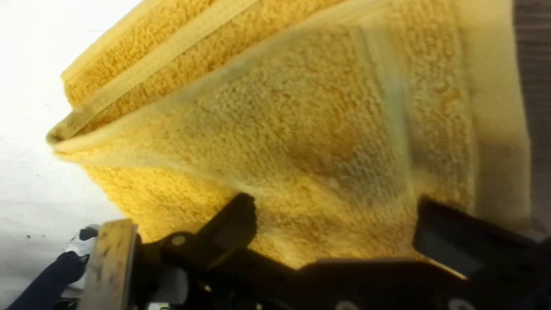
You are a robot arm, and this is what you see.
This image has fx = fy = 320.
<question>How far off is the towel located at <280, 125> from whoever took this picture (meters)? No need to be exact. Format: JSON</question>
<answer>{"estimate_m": 0.13}</answer>
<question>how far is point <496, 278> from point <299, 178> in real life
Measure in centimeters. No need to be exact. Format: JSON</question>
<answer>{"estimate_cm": 8}</answer>
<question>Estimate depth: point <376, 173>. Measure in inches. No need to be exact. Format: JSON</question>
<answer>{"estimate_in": 5}</answer>
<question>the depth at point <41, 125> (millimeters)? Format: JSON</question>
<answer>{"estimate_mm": 961}</answer>
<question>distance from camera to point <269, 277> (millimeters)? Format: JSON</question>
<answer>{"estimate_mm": 83}</answer>
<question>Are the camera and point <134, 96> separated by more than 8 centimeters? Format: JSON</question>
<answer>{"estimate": true}</answer>
